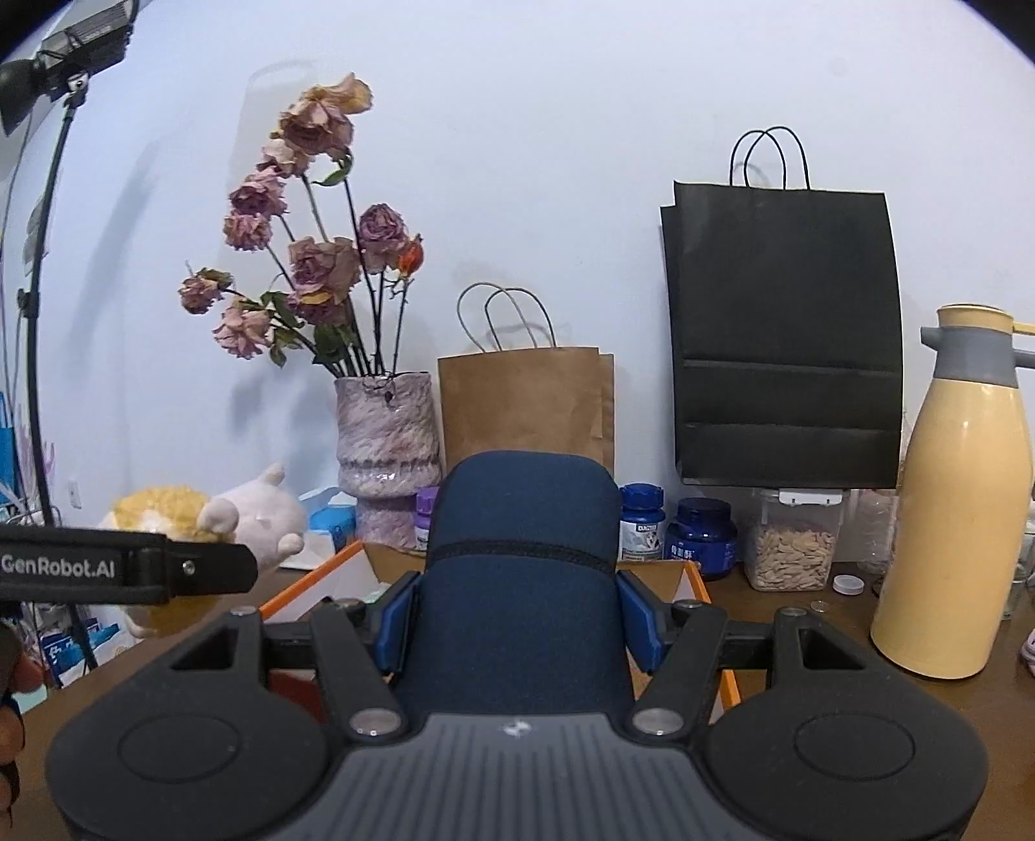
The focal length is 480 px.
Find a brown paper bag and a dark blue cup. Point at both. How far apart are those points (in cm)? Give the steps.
Brown paper bag: at (528, 402), depth ≈ 53.7 cm
Dark blue cup: at (524, 583), depth ≈ 11.9 cm
Gap across the image ≈ 10.2 cm
Depth gap = 53.7 - 11.9 = 41.8 cm
Straight-line distance = √(gap across the image² + depth gap²) = √(10.2² + 41.8²) = 43.0 cm
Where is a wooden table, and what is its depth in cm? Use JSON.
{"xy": [850, 617], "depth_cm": 39.4}
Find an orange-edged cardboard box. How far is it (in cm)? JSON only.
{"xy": [697, 587], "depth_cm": 35.4}
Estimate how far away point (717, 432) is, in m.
0.450
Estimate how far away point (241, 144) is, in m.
0.649
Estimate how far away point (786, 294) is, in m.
0.409
